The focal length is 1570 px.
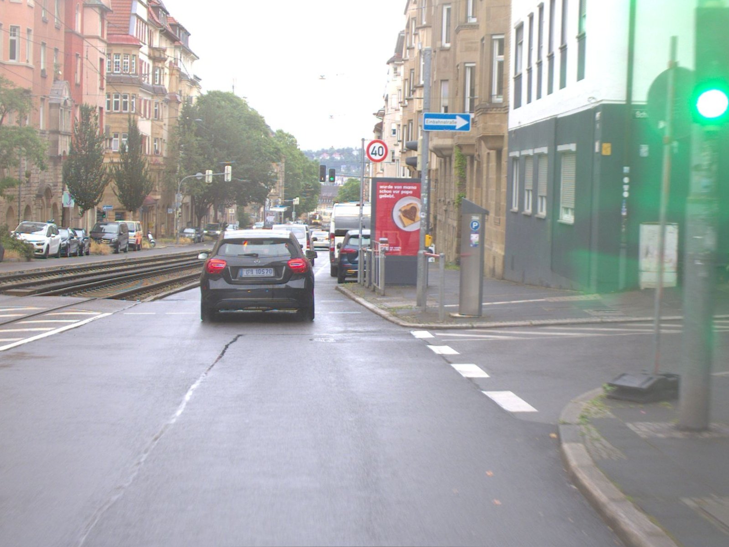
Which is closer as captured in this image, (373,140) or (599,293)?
(599,293)

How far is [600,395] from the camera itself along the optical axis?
519 inches

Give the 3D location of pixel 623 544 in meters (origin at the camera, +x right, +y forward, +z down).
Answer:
(1.32, 7.99, 1.37)

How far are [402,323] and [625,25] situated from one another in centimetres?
708

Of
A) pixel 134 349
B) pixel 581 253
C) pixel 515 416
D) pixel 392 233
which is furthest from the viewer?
pixel 392 233

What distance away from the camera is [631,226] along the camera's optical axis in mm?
26706

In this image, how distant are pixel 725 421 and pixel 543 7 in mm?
26790

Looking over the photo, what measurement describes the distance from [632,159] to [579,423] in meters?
15.2

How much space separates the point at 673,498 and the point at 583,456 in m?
1.71

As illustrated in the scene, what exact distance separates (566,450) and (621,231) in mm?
16028

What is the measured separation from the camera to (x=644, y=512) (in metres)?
8.27

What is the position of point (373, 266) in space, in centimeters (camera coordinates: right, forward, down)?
(24, 3986, -19)

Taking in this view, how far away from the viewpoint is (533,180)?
41138mm

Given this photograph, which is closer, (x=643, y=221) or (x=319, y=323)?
(x=319, y=323)

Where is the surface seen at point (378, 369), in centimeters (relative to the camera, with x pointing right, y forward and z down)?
(15, 1680, 102)

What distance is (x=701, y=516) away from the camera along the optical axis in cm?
822

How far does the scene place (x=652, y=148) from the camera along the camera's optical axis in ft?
87.4

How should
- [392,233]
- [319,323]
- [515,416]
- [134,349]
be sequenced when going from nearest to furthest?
[515,416]
[134,349]
[319,323]
[392,233]

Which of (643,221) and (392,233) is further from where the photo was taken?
(392,233)

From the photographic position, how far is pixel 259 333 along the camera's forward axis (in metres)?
21.0

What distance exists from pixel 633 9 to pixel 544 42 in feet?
40.2

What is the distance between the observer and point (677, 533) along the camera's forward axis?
773cm

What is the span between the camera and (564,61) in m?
34.3
